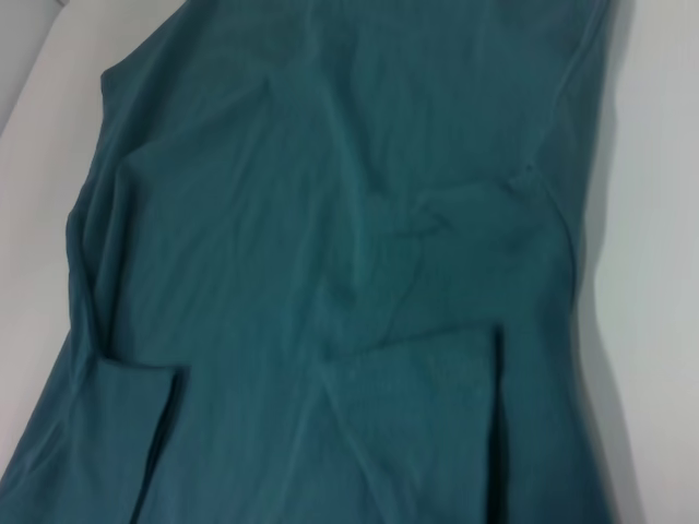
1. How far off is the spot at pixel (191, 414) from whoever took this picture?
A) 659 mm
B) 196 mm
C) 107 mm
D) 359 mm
D)
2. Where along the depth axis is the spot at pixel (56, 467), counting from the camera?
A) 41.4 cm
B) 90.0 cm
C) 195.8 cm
A)
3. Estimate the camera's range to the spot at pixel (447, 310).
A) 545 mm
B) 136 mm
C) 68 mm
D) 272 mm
D)
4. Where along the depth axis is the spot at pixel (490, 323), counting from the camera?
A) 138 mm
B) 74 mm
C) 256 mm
C)
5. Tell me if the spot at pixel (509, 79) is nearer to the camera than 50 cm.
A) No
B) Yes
B)
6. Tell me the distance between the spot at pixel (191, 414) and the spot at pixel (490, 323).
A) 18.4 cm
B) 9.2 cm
A)
